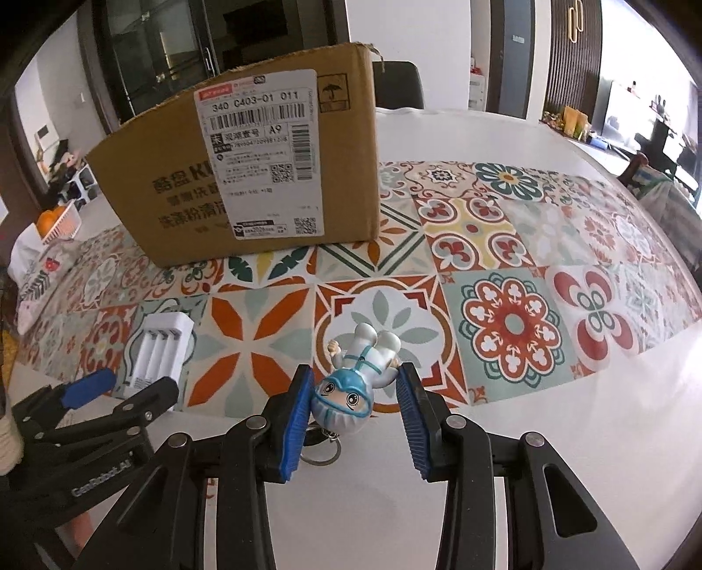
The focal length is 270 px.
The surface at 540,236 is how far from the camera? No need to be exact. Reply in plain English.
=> Measured from the camera, the surface at 540,236 is 0.21 m away.
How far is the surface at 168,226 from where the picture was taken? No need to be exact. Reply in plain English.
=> From the viewpoint of this photo, the surface at 168,226 is 0.19 m away.
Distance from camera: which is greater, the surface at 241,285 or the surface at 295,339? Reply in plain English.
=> For the surface at 241,285 versus the surface at 295,339, the deeper object is the surface at 241,285.
